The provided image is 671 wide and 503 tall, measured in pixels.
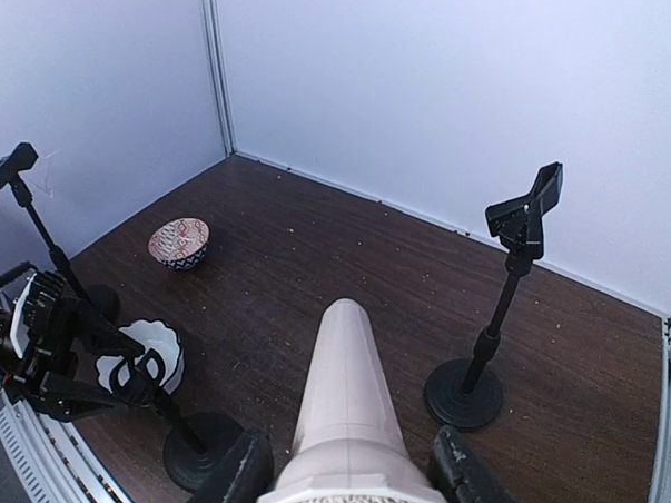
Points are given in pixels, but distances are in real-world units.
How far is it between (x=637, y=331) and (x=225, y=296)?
732 mm

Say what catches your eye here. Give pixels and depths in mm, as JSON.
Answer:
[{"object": "white scalloped bowl", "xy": [161, 336], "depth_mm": 516}]

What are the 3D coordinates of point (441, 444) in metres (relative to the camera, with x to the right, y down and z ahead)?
(0.026, 0.048, 0.082)

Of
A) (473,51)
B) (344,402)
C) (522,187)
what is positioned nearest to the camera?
(344,402)

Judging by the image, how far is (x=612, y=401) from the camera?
0.43 meters

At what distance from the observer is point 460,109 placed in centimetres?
61.4

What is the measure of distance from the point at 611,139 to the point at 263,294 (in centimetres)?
63.1

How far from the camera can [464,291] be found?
610 mm

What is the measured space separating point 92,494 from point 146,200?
2.328 feet

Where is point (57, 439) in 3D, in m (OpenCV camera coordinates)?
(-0.405, 0.274, 0.399)

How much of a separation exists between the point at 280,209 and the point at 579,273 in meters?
0.63

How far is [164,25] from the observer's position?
713 mm

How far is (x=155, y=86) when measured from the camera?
30.39 inches

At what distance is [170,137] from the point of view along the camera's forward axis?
0.87 meters

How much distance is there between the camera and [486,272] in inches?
25.27

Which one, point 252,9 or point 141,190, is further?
point 141,190

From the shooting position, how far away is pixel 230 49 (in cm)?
84.1

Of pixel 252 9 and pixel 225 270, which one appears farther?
pixel 252 9
